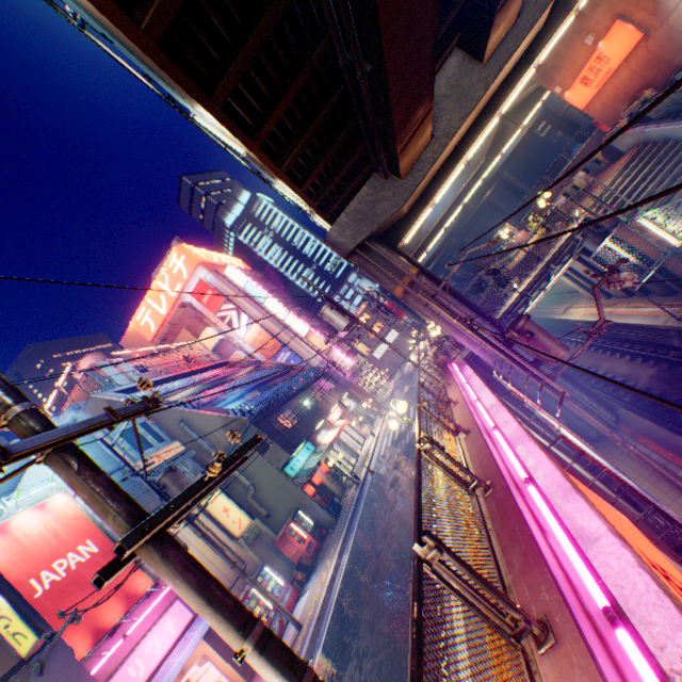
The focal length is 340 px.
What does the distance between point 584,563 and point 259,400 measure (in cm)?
2129

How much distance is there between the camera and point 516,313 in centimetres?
2070

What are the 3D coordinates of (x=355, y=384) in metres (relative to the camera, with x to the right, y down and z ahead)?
(1.73, 5.20, 41.06)

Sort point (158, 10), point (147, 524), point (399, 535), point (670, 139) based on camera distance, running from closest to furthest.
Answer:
point (147, 524), point (158, 10), point (399, 535), point (670, 139)

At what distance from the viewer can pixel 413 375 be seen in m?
35.3

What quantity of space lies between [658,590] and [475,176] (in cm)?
3120

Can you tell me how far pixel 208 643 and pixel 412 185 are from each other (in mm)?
20044

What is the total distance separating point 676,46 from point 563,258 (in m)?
10.6

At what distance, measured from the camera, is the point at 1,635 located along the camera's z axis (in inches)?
317

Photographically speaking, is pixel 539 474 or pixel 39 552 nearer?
pixel 539 474

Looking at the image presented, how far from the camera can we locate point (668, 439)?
39.5 feet

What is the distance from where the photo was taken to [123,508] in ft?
7.72

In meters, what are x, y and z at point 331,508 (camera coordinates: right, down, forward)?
(-0.52, 9.54, 19.39)

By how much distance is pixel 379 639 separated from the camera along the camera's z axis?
24.8 feet

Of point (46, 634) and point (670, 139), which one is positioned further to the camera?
point (670, 139)

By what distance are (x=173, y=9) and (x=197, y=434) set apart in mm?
19356

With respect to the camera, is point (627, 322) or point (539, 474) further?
point (627, 322)

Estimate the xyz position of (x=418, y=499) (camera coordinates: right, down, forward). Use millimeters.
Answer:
(912, 1867, 4023)

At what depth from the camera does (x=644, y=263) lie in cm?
1741

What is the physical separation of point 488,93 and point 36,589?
2421 centimetres

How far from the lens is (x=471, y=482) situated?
5547mm

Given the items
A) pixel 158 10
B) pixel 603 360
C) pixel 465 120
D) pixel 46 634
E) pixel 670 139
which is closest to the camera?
pixel 158 10

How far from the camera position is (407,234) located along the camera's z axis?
56.3 ft
